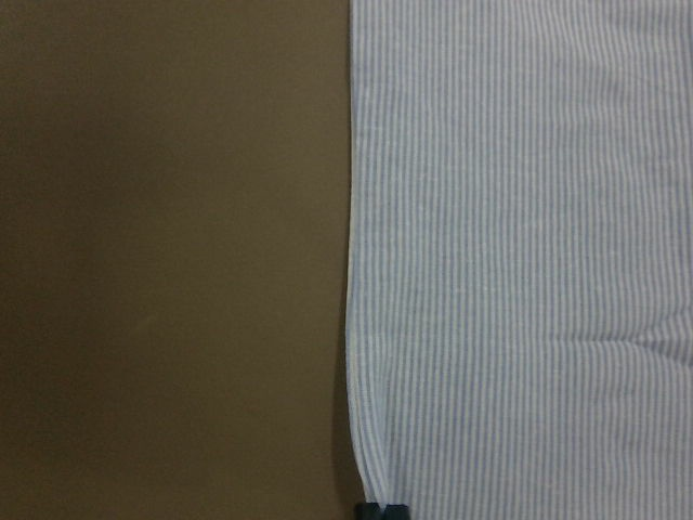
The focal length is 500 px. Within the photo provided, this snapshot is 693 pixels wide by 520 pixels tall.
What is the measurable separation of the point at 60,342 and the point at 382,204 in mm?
115

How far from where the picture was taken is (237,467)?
15.9 centimetres

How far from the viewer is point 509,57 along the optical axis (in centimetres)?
18.6

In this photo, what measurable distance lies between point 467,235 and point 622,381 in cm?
7.2

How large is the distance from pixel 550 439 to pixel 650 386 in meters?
0.039

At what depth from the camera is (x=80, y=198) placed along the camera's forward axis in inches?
6.60

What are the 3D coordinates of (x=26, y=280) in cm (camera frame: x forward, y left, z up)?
(16.2, 10.4, -0.6)

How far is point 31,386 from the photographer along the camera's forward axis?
0.158 m

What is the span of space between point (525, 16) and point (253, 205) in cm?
12.4

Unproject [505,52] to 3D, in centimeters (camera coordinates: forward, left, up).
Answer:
(18.7, -5.9, 7.8)

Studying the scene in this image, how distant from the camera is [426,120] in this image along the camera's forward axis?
0.180 metres

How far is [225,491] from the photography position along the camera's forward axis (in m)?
0.158

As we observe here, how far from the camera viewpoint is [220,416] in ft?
0.529

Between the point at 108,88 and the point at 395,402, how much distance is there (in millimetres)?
145

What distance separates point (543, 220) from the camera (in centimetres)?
17.9

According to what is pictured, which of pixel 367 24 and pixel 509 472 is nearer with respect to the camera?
pixel 509 472

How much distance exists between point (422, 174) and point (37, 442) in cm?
15.2

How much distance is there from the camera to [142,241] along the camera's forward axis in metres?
0.167

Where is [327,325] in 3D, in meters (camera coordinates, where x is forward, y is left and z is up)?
(0.168, 0.006, -0.021)

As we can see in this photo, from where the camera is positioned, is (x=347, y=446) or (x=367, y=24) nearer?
(x=347, y=446)
